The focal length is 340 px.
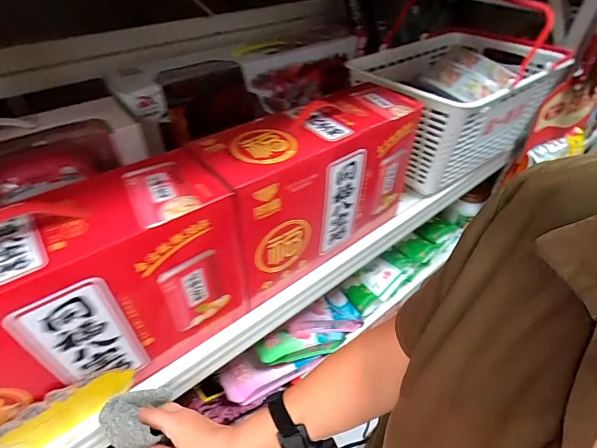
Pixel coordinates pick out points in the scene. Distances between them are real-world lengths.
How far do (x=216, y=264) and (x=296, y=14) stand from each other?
0.592m

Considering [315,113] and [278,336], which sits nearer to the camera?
[315,113]

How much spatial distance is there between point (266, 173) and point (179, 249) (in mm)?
130

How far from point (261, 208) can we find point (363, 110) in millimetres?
232

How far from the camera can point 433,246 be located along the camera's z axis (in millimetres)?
1012

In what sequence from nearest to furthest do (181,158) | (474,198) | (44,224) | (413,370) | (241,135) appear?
(413,370) < (44,224) < (181,158) < (241,135) < (474,198)

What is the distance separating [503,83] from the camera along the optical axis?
2.199 ft

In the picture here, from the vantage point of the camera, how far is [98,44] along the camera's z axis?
0.617 m

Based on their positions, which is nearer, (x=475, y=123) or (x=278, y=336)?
(x=475, y=123)

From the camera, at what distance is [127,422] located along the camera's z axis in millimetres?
398

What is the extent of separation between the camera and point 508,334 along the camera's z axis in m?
0.212

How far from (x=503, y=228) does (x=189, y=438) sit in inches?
16.06

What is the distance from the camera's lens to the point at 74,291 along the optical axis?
318 millimetres

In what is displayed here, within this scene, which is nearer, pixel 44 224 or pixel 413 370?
pixel 413 370

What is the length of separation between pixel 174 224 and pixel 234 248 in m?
0.103

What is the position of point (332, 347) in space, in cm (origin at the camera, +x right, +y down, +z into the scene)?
(8.2, 30.0, 83.6)

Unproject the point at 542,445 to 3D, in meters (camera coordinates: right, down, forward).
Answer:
(0.121, 0.110, 0.170)

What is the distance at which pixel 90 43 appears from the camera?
60.4 cm

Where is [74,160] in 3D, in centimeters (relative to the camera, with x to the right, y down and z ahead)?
(-32.1, -9.1, 49.1)

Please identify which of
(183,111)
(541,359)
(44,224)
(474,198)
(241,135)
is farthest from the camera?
(474,198)

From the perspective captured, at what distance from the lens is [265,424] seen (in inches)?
16.07

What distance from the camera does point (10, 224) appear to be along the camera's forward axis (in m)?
0.331

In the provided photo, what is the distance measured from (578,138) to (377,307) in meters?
0.701
